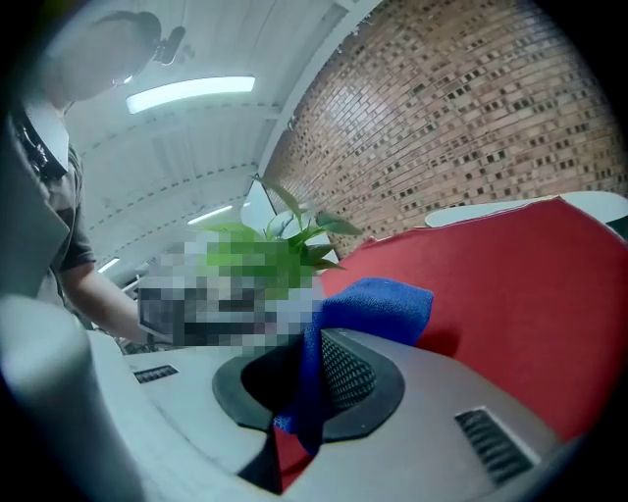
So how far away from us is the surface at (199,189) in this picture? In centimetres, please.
Roughly 319.5 centimetres
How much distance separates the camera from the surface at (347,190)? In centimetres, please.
Roughly 179.7 centimetres
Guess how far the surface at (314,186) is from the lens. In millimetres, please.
Roughly 2236 millimetres
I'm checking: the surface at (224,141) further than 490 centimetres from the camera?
No
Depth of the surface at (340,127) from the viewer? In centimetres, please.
Roughly 142.6 centimetres
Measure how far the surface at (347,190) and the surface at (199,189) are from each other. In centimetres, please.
Roughly 382.6 centimetres
